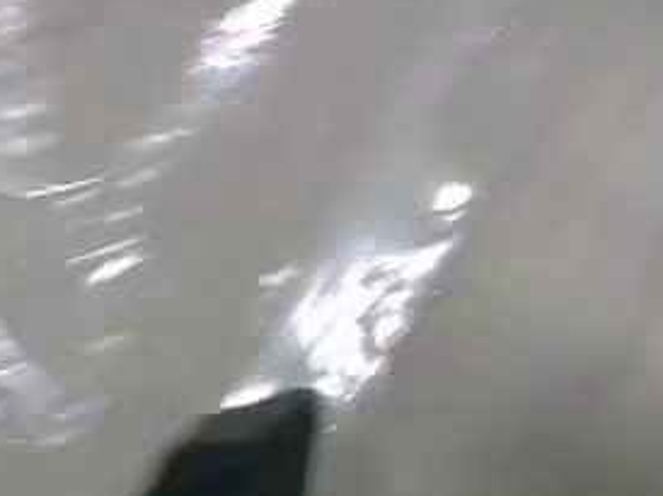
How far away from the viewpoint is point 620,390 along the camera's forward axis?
0.354 feet

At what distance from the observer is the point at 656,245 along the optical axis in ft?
0.391

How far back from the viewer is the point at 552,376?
0.368ft

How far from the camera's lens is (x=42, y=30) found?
0.678 feet

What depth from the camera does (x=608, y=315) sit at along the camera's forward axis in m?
0.115

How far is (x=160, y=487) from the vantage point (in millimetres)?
76

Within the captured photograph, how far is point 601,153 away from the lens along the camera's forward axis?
13.1 cm

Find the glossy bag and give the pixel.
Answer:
(204,107)
